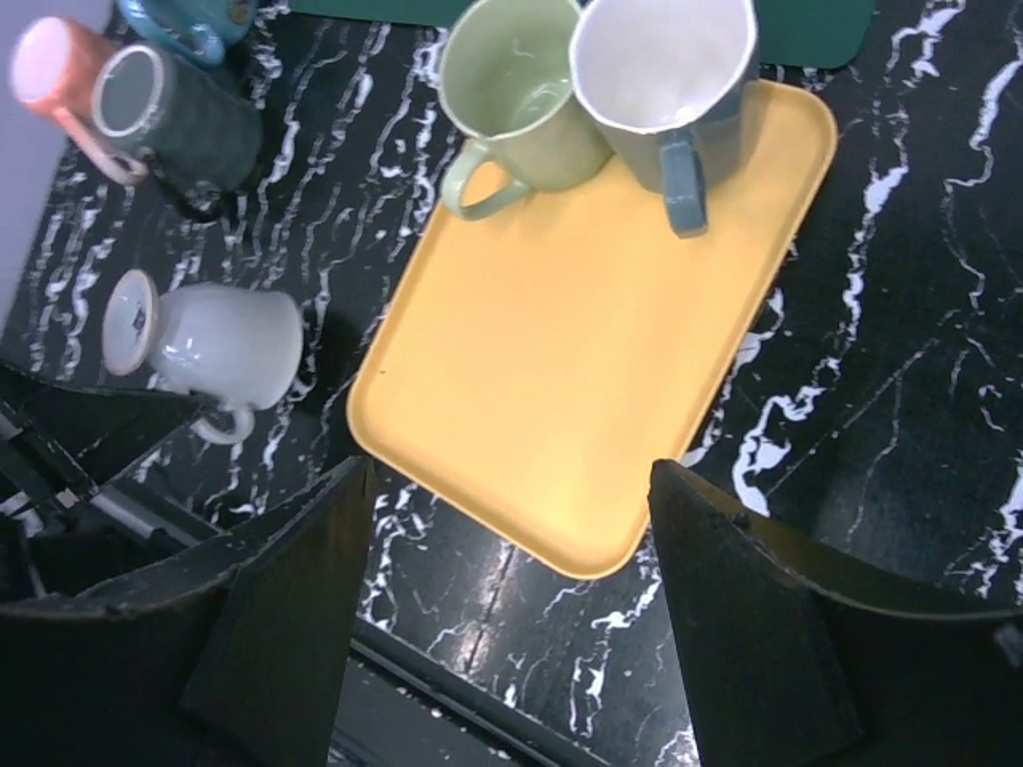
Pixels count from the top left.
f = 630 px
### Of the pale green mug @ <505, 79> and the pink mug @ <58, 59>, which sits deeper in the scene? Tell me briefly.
Probably the pink mug.

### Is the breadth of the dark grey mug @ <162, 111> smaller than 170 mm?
Yes

